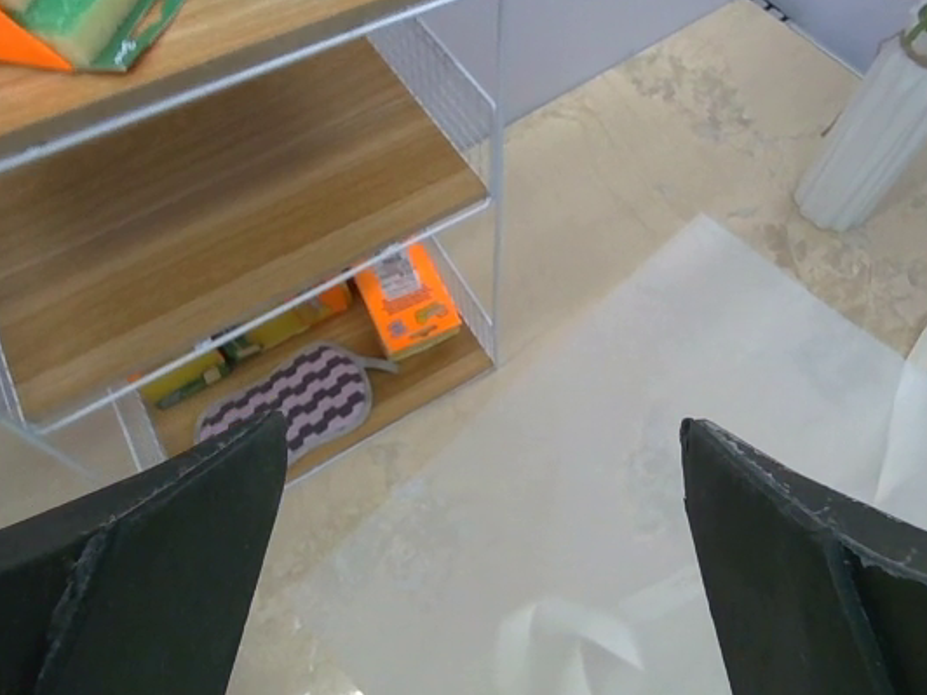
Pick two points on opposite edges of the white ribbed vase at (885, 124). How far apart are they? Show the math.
True size: about 8.0 cm
Edges: (851, 103), (921, 146)
Size in pixels = sqrt((921 - 851)^2 + (146 - 103)^2) = 82 px
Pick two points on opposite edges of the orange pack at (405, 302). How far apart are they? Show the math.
True size: about 7.1 cm
Edges: (373, 319), (443, 284)
Size in pixels = sqrt((443 - 373)^2 + (319 - 284)^2) = 78 px
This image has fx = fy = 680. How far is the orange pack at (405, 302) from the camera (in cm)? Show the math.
Depth = focal length * true size / size in pixels = 680 * 7.1 / 78 = 61.9 cm
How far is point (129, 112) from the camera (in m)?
0.254
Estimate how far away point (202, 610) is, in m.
0.107
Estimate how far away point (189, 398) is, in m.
0.610
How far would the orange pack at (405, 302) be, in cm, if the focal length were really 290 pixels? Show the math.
Depth = focal length * true size / size in pixels = 290 * 7.1 / 78 = 26.4 cm
